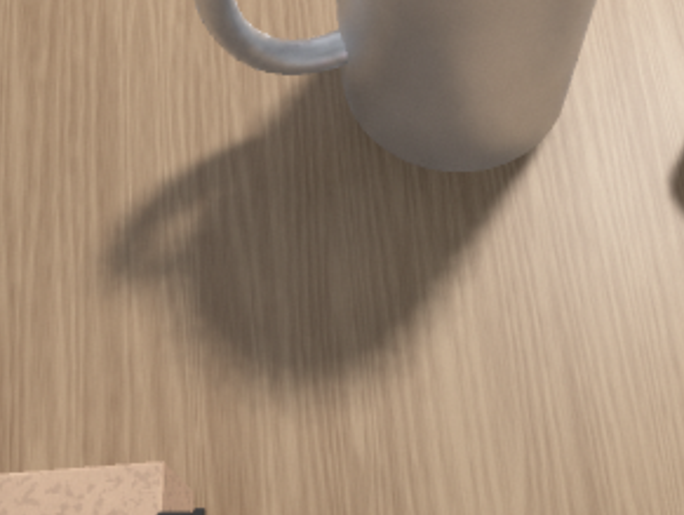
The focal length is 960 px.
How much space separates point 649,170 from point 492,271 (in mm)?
60

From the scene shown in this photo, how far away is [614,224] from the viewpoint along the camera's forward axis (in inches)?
11.00

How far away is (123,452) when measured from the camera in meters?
0.258

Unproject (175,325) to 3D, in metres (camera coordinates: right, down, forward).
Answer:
(-0.046, 0.019, 0.272)

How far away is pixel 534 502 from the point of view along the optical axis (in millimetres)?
247

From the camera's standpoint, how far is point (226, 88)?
0.995ft

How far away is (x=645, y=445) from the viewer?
9.92 inches

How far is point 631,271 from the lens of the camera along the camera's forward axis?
273 millimetres

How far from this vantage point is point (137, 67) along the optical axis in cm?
30.8

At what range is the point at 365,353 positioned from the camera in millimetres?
266

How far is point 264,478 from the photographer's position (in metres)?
0.253

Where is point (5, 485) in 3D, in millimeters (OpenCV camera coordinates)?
(-74, 50, 216)

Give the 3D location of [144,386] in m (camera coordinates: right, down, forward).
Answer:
(-0.054, 0.035, 0.265)
